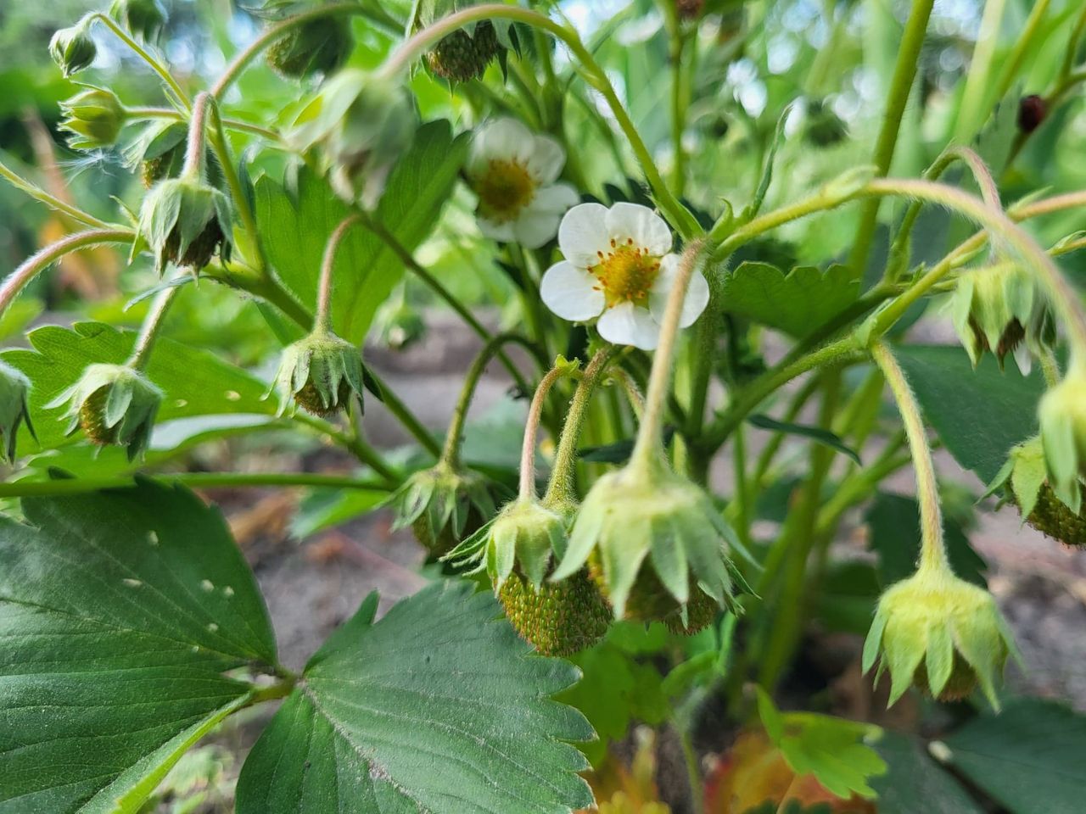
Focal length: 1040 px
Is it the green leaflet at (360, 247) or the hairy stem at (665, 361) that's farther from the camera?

The green leaflet

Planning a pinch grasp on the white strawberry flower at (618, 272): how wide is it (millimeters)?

21 mm

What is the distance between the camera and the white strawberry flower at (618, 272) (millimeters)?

132 mm

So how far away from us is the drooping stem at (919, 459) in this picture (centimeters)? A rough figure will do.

11 cm

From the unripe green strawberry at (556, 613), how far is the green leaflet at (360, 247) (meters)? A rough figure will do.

0.07 m

